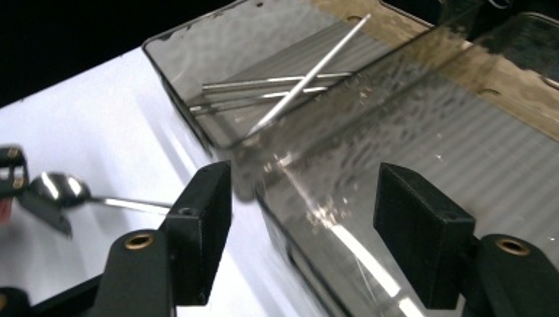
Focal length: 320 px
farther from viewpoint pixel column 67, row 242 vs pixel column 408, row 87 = Pixel column 67, row 242.
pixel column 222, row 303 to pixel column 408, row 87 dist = 193 millimeters.
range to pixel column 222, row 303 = 214 millimeters.
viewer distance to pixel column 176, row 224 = 68 millimeters.
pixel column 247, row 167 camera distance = 222 millimeters.
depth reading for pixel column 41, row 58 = 448 millimeters.
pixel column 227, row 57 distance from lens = 338 millimeters.
